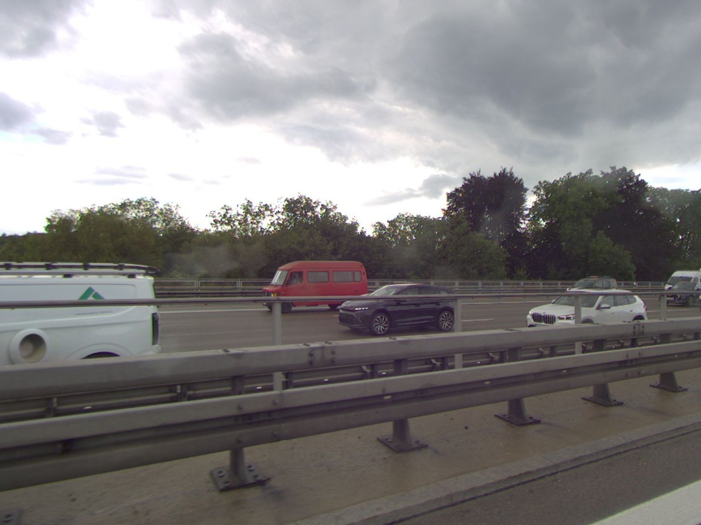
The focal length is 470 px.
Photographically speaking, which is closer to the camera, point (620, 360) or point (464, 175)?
point (620, 360)

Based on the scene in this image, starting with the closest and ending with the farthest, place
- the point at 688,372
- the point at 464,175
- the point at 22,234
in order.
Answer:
the point at 688,372 < the point at 22,234 < the point at 464,175

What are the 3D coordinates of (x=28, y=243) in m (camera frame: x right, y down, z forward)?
(-31.12, -1.79, 46.76)

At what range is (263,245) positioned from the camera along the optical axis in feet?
132

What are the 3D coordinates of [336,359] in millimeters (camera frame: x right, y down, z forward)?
(-100, 687, 3471)

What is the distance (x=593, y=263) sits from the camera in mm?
62100

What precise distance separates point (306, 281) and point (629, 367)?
61.1 ft

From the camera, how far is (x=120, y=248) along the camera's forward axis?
42938 mm

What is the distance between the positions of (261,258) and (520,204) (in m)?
50.1

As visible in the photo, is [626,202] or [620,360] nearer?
[620,360]

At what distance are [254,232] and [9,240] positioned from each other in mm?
31027

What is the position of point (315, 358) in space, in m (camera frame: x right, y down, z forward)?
(-0.25, 0.66, 3.38)

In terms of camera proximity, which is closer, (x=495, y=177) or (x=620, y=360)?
(x=620, y=360)

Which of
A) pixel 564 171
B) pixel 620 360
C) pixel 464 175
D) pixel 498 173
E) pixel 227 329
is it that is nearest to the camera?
pixel 620 360

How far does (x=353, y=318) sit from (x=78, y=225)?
3417cm

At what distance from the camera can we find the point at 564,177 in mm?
66010

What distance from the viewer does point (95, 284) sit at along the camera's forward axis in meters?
7.71

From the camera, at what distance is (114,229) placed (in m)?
43.2

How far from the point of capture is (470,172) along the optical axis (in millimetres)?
74085

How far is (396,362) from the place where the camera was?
3661 mm

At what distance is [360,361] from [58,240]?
146 ft

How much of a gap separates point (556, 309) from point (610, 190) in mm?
58463

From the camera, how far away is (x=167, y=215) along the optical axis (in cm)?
7033
